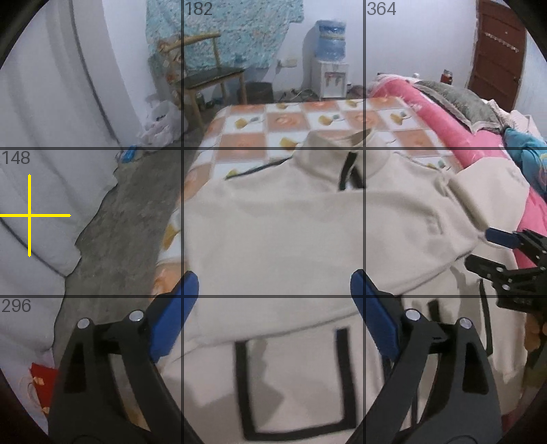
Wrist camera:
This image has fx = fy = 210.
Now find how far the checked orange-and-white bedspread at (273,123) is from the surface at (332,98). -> 153.3 centimeters
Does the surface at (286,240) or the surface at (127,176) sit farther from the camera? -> The surface at (127,176)
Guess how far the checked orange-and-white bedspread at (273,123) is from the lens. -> 44.9 centimeters
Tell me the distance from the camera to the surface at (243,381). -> 16.2 centimeters
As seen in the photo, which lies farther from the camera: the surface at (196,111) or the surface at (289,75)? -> The surface at (289,75)
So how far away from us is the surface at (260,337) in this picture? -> 19.1 centimeters
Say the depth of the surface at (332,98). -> 162.1 centimeters
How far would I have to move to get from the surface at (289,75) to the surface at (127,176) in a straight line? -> 161.1 centimeters
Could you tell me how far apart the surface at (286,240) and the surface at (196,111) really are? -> 123.2 centimeters
